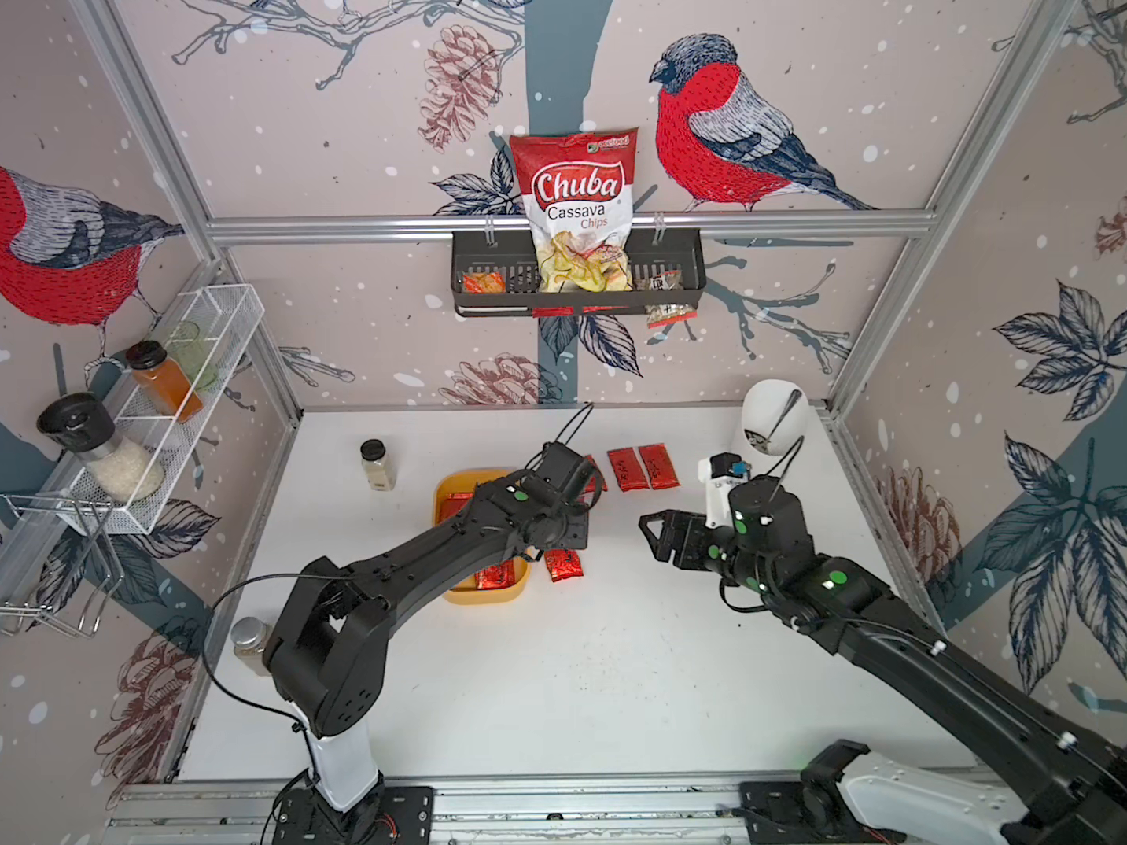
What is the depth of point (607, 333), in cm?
116.6
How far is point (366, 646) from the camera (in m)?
0.448
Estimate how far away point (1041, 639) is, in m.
0.781
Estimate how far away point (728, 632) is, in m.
0.908
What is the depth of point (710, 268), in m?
1.050
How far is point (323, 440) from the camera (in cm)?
122.1
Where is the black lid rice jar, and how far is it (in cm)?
(130, 474), 66.2 cm
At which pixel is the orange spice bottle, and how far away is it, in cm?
(166, 387), 73.1 cm
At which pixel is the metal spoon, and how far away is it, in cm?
(761, 443), 110.0 cm
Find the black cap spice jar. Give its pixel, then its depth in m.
(379, 469), 1.042 m
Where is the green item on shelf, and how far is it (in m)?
(191, 352), 0.768 m
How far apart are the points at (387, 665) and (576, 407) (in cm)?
86.1
